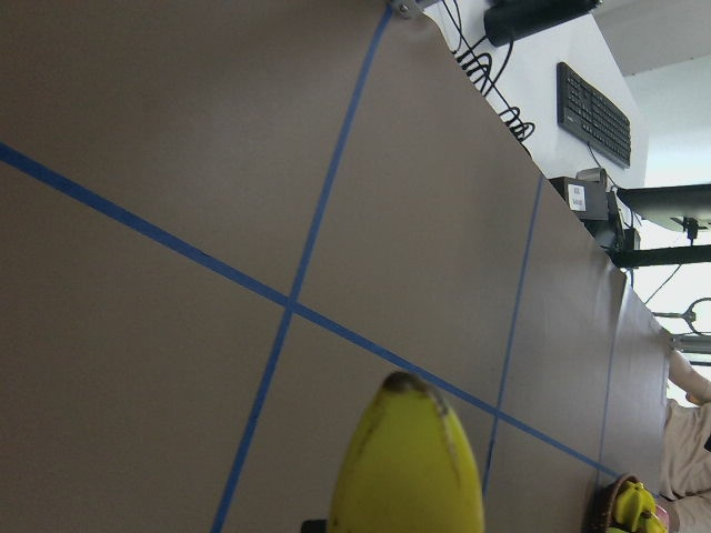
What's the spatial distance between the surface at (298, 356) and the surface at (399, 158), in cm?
The distance is about 25.4 cm.

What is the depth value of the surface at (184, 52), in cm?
40.6 cm or so.

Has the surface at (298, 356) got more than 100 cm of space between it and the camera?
Nope.

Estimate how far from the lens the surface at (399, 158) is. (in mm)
I'd say 580 mm.

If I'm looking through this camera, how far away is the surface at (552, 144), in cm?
Roughly 108.0 cm.

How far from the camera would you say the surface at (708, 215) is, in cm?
That's 100.7 cm.

